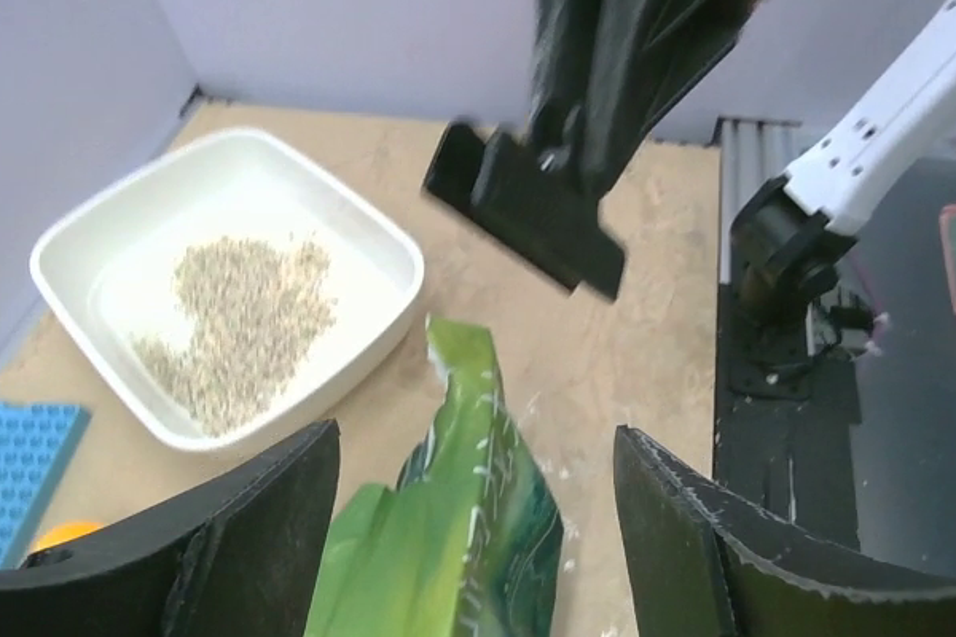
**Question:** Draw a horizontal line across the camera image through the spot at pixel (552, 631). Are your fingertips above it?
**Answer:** Yes

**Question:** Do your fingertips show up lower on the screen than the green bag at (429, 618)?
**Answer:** No

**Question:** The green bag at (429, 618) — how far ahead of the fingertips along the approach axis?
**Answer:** Around 0.5 in

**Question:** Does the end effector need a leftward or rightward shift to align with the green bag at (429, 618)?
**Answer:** Left

